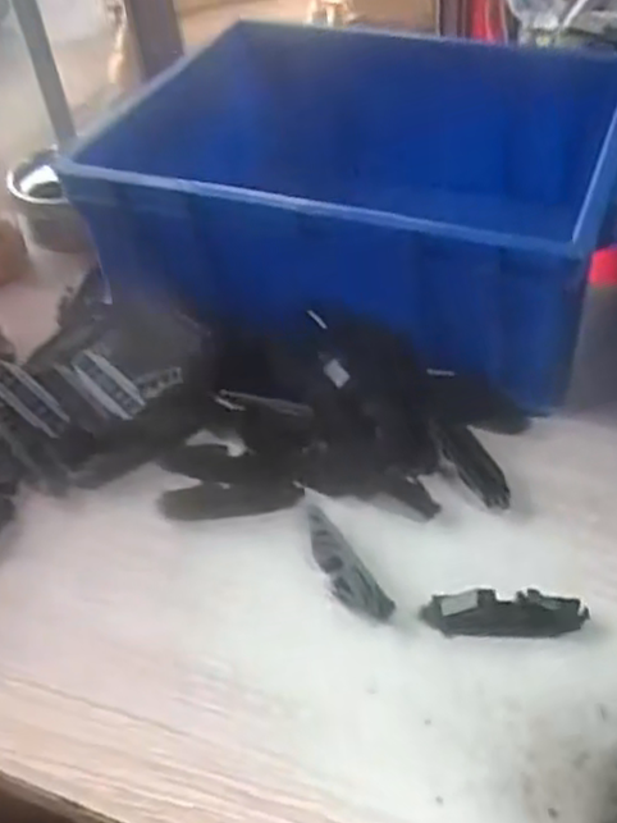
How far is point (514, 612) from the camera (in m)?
0.428
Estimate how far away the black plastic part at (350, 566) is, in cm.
46.3
